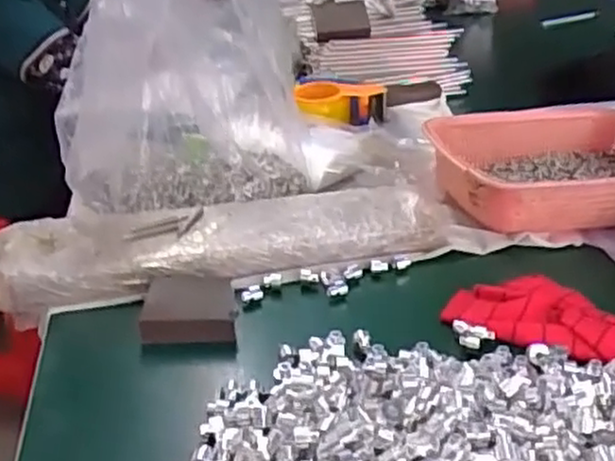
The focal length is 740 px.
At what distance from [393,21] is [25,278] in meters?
0.837

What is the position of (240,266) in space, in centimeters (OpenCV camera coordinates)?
(-6.3, 3.4, 70.0)

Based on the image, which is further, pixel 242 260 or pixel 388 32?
pixel 388 32

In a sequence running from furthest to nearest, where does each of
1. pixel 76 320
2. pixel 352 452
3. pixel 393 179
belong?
pixel 393 179 → pixel 76 320 → pixel 352 452

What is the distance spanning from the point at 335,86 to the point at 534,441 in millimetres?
693

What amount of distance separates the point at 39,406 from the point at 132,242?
181 mm

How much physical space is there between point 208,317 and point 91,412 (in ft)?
0.388

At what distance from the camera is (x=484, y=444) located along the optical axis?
47.0cm

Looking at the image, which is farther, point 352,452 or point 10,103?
point 10,103

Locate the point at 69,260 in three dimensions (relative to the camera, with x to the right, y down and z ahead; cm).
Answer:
(-21.5, 2.7, 67.5)

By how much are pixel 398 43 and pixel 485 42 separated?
20.14 inches

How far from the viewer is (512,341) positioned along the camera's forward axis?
0.621m

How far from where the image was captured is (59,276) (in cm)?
66.2

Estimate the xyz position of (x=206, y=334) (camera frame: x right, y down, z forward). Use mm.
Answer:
(-85, 88, 625)

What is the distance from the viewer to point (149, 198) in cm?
80.8

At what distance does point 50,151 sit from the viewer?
47.31 inches

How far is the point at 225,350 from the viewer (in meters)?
0.626

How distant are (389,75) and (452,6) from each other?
0.519m

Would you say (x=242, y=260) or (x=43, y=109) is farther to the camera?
(x=43, y=109)

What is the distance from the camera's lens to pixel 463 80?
1.179 m

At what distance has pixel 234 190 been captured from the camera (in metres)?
0.784

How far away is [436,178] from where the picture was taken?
83.7cm

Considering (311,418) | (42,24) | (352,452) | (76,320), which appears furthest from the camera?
(42,24)
